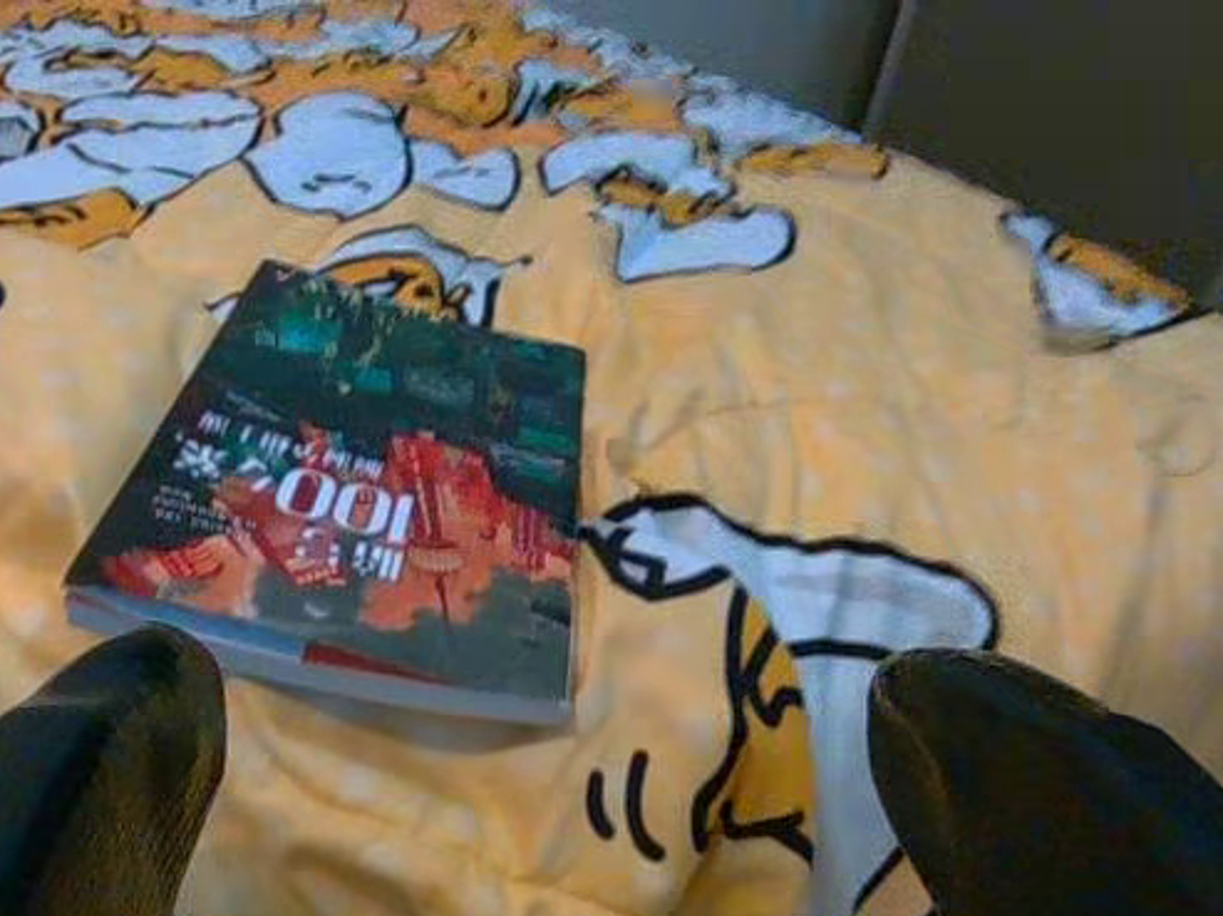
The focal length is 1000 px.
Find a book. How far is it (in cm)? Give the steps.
Location: (351, 502)
Edge pixels: (155, 439), (573, 558)
Apparent size = √((573 - 155)² + (558 - 439)²) = 435 px
Actual size ≈ 13.7 cm
Depth = focal length · actual size / apparent size = 1000 · 13.7 / 435 = 31.5 cm
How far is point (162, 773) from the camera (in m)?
0.087
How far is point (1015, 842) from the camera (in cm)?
8.0
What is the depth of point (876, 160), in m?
0.692
